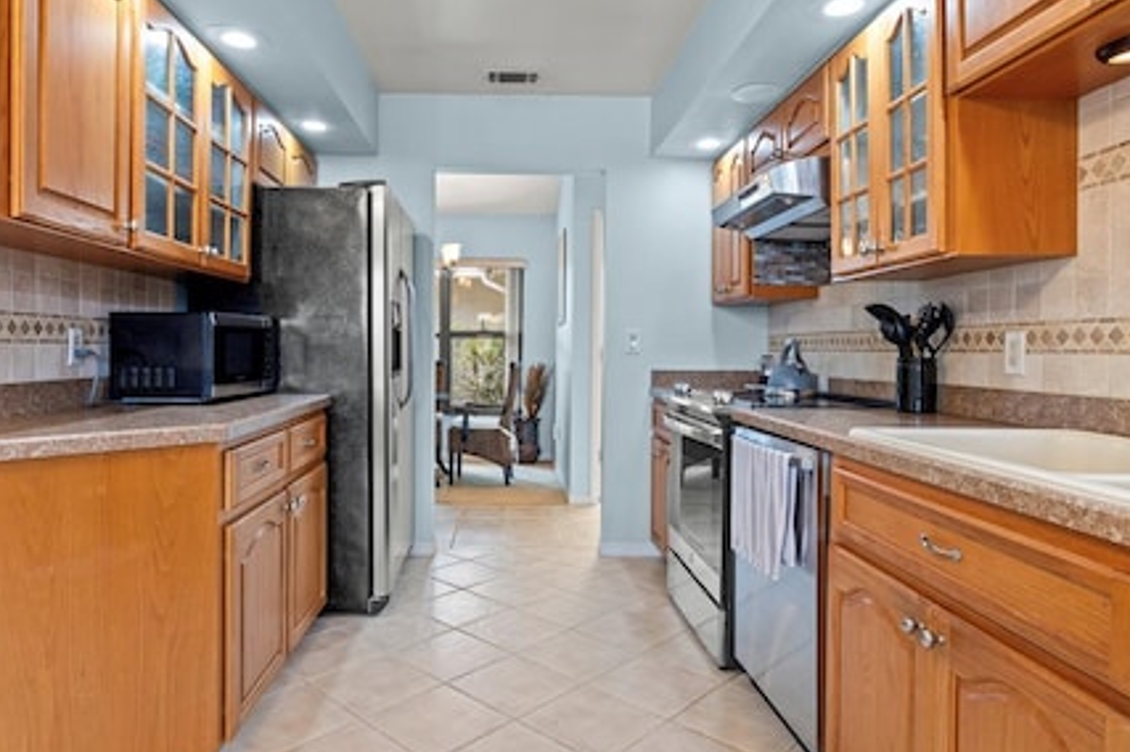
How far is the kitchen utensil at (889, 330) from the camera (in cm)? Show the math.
Edges: (876, 302), (909, 356)
True size ≈ 20.4 cm
Apparent size = √((909 − 876)² + (356 − 302)²) = 63 px
Focal length ≈ 710 px
Depth = focal length × true size ÷ apparent size = 710 × 20.4 ÷ 63 = 229.9 cm
